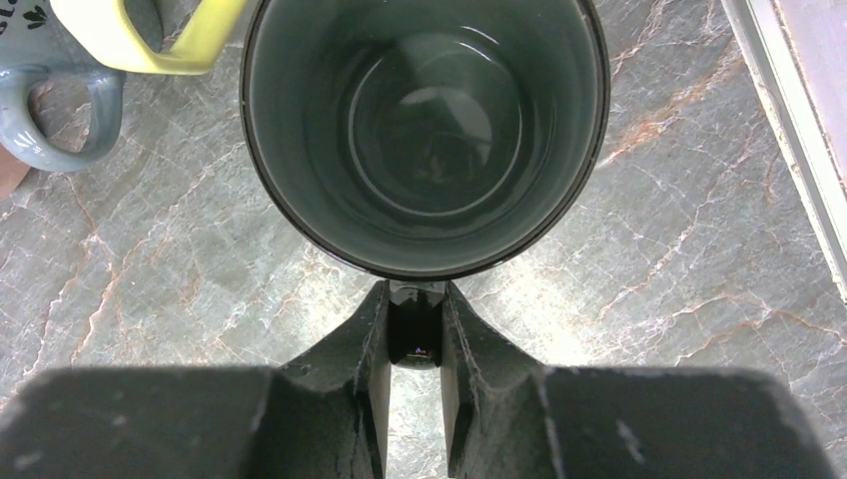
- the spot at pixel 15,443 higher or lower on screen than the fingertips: Lower.
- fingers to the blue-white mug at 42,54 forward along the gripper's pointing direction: 5.2 cm.
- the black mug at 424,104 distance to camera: 14.4 cm.
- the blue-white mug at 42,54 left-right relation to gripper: Left.
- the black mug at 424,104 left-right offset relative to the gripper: 0.3 cm right.
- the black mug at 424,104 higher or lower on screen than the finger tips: Higher.
